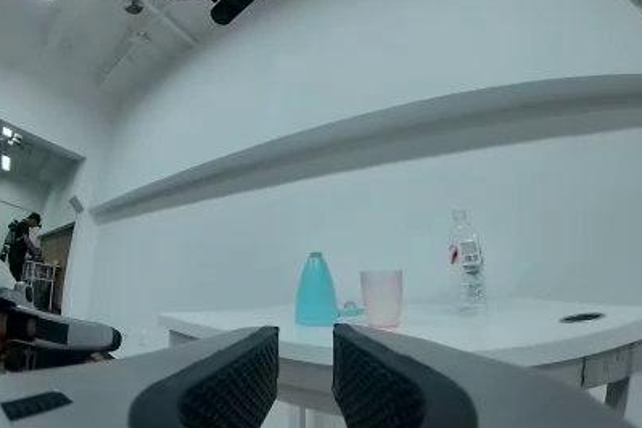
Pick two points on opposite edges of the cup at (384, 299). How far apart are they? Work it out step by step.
Real span ≈ 6.9 cm
Edges: (362, 299), (403, 299)
Span in pixels = 403 - 362 = 41 px
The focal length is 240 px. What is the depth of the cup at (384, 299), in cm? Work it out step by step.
Depth = focal length × real span / span in pixels = 240 × 6.9 / 41 = 40.4 cm
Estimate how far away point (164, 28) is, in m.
2.055
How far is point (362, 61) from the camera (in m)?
1.023
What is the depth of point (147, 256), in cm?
171.2
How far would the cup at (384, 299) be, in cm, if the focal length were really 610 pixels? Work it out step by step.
Depth = focal length × real span / span in pixels = 610 × 6.9 / 41 = 102.7 cm
